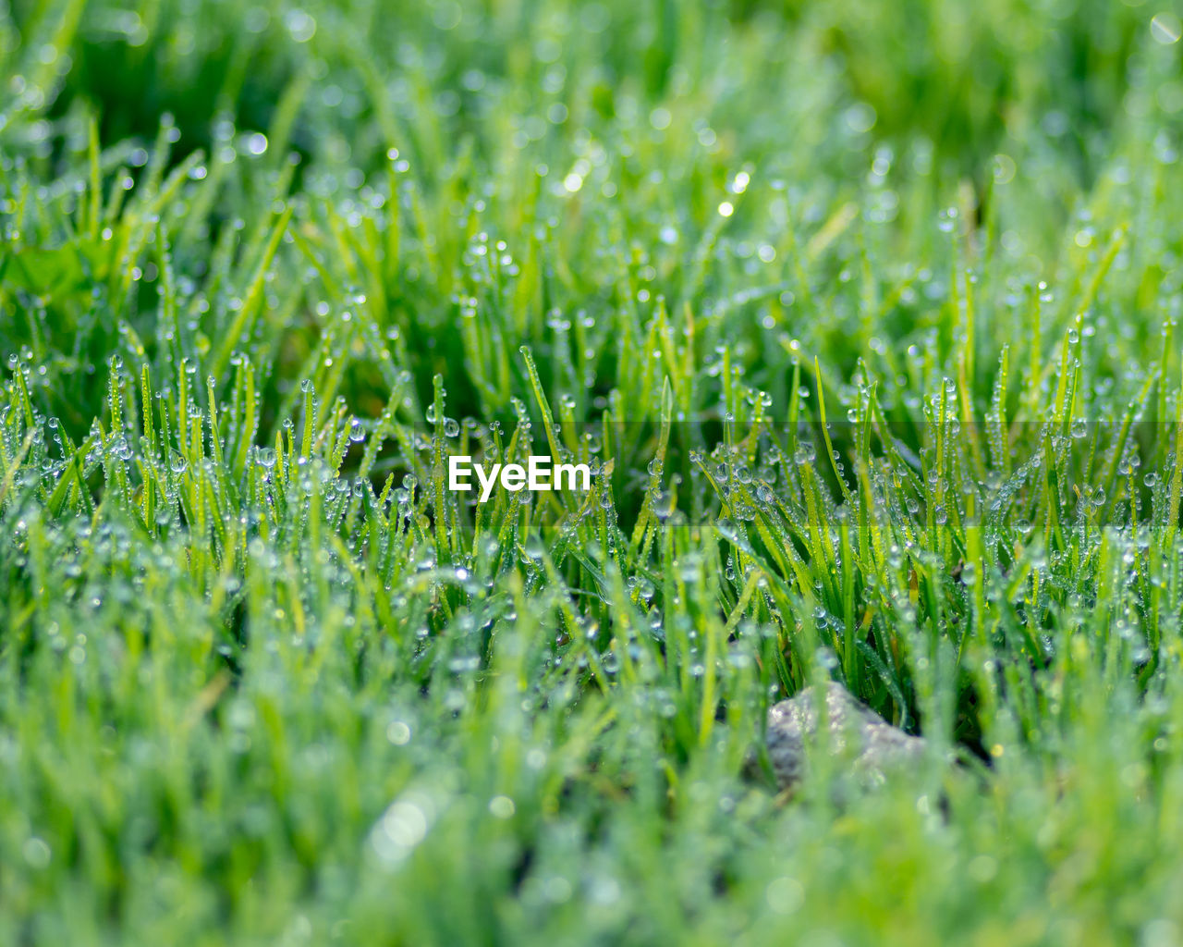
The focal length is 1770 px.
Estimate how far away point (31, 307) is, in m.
0.47
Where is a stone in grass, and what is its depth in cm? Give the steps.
Pixel: (844, 736)
Opposite edges: (768, 727), (923, 748)
Apparent size = √((923 - 768)² + (748 - 727)²) = 156 px
Actual size ≈ 3.3 cm
Depth = focal length · actual size / apparent size = 1770 · 3.3 / 156 = 37.4 cm
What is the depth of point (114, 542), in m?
0.39
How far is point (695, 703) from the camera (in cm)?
37.0
